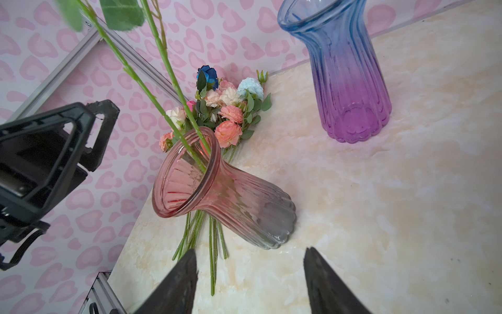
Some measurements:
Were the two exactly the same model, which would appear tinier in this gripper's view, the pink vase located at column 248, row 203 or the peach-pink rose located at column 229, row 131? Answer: The peach-pink rose
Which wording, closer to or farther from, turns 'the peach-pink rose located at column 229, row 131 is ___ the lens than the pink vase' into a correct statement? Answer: Farther from
